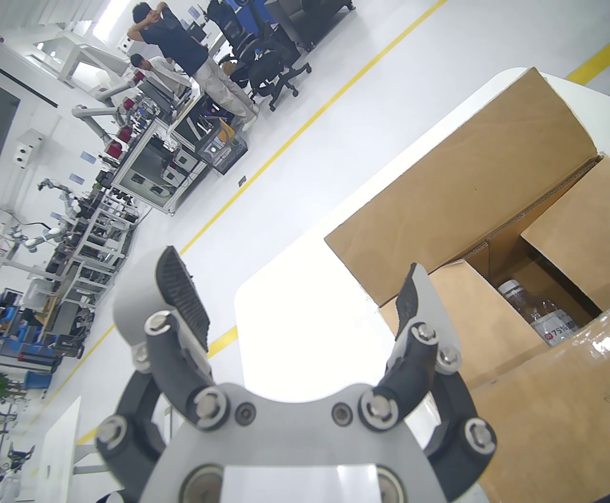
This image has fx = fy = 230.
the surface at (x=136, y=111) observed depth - 277 centimeters.
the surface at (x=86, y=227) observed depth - 392 centimeters.
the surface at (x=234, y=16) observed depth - 245 centimeters.
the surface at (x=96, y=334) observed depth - 362 centimeters.
